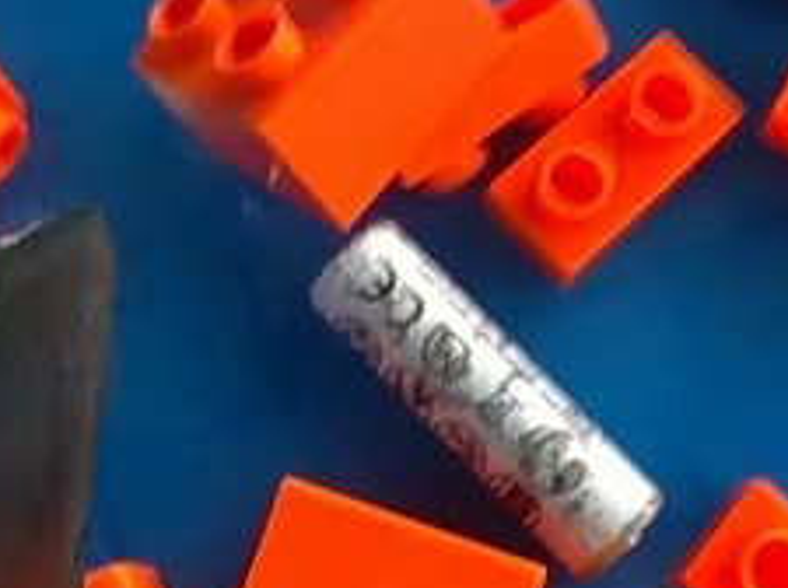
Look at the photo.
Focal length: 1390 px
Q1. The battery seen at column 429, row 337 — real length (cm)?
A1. 4cm

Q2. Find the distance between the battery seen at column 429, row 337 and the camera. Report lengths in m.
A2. 0.15m

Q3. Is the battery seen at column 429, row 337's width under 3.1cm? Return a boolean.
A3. true

